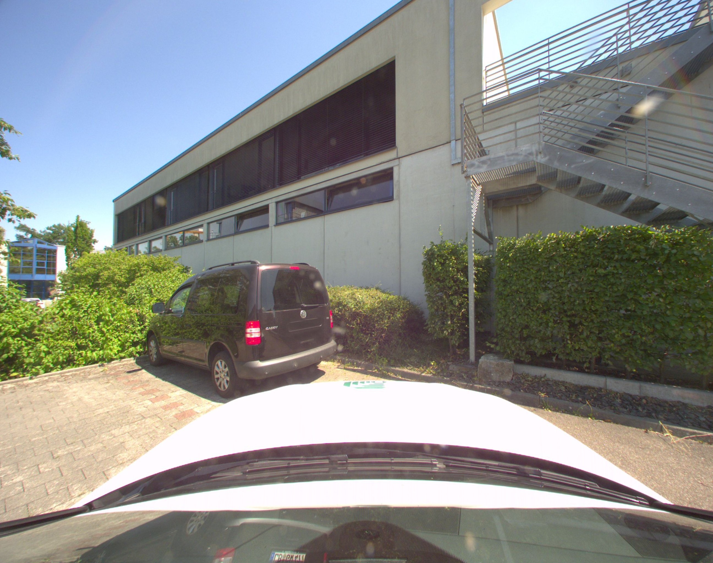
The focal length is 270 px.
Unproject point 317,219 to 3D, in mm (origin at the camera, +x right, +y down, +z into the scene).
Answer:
(-1574, -2091, 9416)

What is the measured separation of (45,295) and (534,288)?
2223 inches

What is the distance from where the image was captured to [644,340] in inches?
125

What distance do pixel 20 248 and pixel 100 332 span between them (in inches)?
139

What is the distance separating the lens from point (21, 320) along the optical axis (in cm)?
458

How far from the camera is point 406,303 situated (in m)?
5.54

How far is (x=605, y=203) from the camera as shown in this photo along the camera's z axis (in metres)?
4.10

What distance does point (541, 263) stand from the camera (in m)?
3.67

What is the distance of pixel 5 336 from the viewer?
171 inches

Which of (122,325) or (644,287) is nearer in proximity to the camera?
(644,287)

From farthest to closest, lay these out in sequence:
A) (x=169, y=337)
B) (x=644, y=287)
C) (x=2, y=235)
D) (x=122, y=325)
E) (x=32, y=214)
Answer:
(x=32, y=214) > (x=2, y=235) > (x=122, y=325) > (x=169, y=337) > (x=644, y=287)

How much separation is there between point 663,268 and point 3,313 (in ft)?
32.1

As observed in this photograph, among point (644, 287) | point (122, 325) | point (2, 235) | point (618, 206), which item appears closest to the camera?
point (644, 287)

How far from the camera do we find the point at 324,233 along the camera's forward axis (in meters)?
9.18

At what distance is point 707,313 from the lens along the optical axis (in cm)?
290

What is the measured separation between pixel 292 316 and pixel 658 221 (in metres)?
5.38

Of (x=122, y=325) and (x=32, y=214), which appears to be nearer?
(x=122, y=325)

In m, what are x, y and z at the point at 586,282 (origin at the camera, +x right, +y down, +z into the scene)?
(2.87, 0.03, 3.41)

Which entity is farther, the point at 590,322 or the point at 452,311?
the point at 452,311

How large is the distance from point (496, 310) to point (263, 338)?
336 centimetres

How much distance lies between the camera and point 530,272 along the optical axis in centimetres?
375

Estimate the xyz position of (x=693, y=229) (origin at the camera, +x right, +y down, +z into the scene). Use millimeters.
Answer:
(4407, -655, 3546)

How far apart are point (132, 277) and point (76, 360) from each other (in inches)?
282
